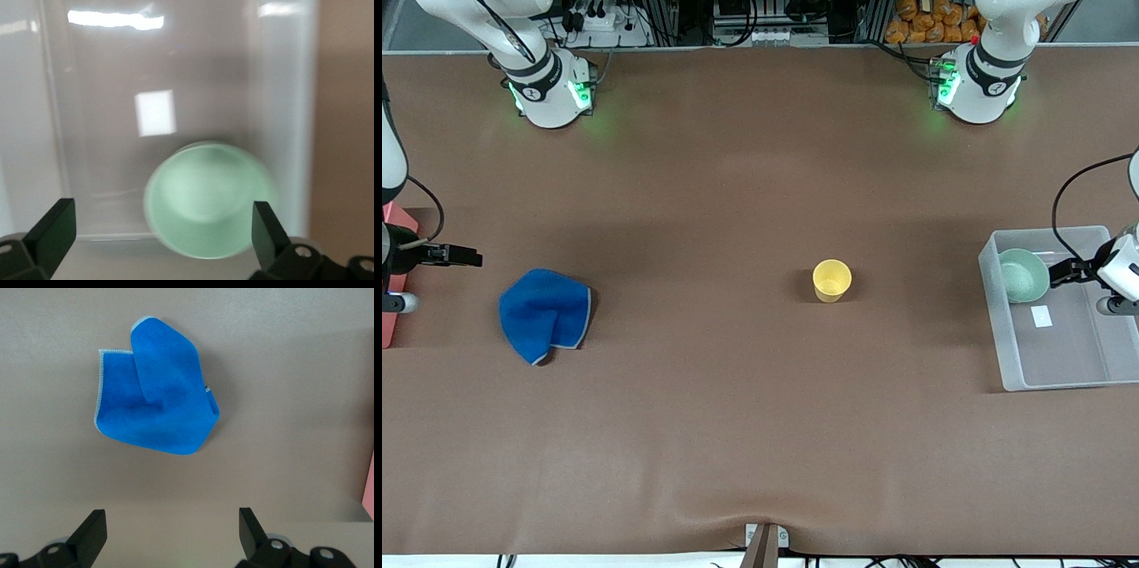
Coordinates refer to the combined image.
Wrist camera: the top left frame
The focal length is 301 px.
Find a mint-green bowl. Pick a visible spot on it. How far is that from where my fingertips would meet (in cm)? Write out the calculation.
Where the fingertips would meet: pixel (164, 218), depth ≈ 16.4 cm
Mint-green bowl: pixel (208, 198), depth ≈ 33.1 cm
Ahead = object depth − fingertip depth = 33.1 − 16.4 = 16.7 cm
Right of the fingertips ≈ 3.8 cm
Down from the fingertips ≈ 4.1 cm
Total distance = √(ahead² + right² + down²) = √(16.7² + 3.8² + 4.1²) = 17.6 cm
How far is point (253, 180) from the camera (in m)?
0.311
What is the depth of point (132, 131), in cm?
32.0
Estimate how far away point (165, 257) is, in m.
0.319
